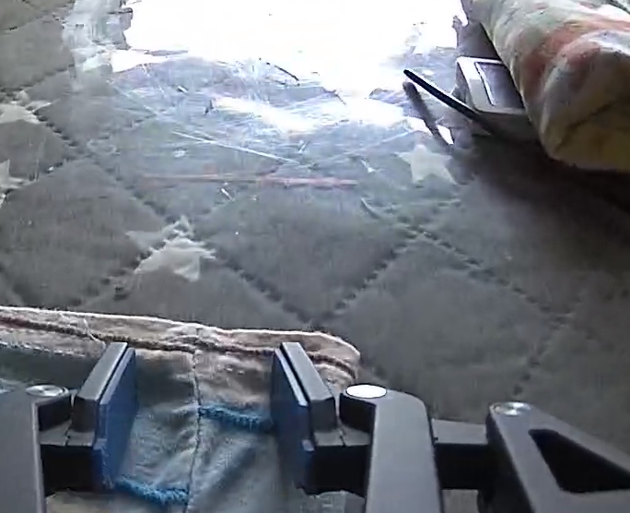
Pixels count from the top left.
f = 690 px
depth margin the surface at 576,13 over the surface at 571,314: 0.045 meters.
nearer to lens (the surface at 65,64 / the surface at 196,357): The surface at 196,357.
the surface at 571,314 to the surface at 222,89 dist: 0.158 meters.
